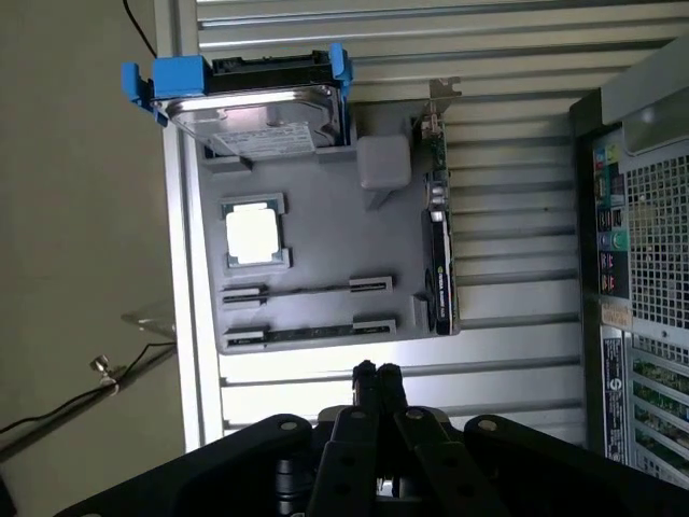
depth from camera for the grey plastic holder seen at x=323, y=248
Roughly 36.8 centimeters.

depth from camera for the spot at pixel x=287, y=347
Roughly 37.6 centimeters.

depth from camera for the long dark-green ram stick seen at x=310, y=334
Roughly 36.8 centimeters.

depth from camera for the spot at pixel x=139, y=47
Roughly 121.1 centimeters.

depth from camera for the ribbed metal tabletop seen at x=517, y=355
Roughly 37.8 centimeters.

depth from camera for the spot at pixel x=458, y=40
Roughly 37.0 centimeters.

